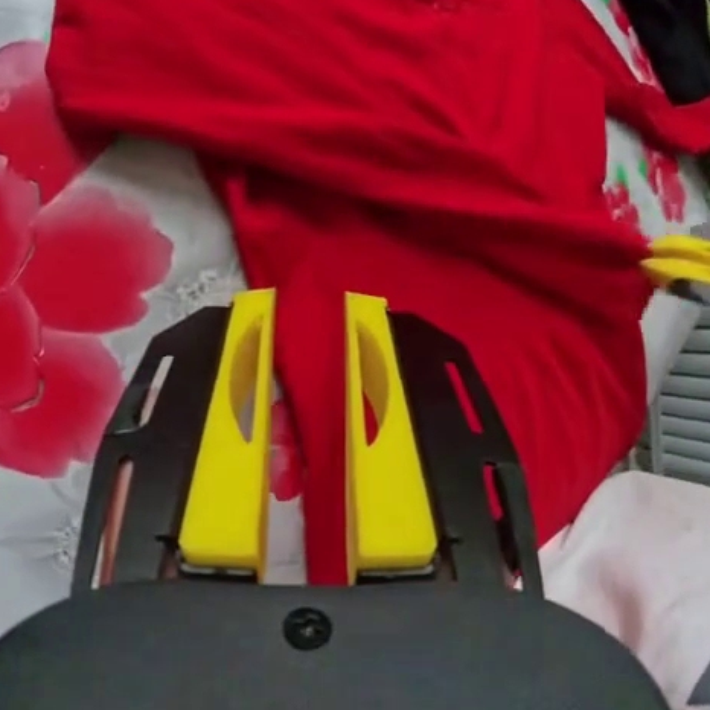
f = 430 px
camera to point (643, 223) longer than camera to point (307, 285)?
yes
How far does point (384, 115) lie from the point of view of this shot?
0.233 m
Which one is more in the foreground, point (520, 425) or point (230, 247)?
point (230, 247)
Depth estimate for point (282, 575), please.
0.246 m
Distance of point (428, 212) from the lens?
0.254 m
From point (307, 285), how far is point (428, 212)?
0.090 m
